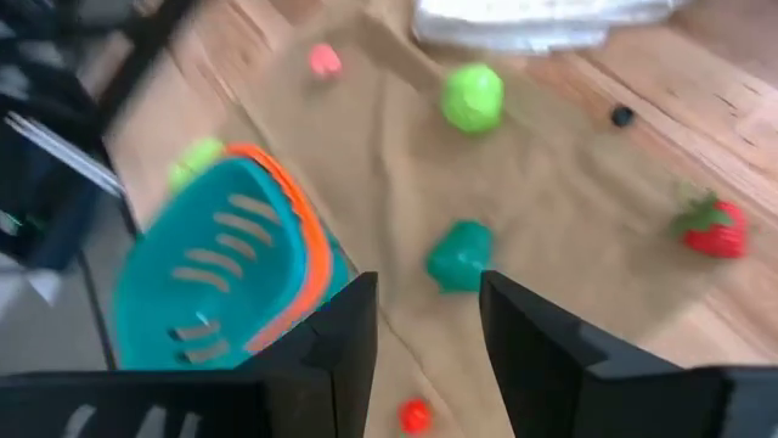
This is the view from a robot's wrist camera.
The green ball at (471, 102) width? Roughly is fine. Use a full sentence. From the image, the width of the green ball at (471, 102) is estimated at 2 inches.
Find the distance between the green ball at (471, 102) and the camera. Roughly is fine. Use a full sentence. The z-distance from the camera to the green ball at (471, 102) is 12 inches.
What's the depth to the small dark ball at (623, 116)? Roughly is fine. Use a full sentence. The image puts the small dark ball at (623, 116) at a depth of 11 inches.
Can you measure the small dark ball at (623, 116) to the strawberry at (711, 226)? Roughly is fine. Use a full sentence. Measured point to point, the small dark ball at (623, 116) and the strawberry at (711, 226) are 4 inches apart.
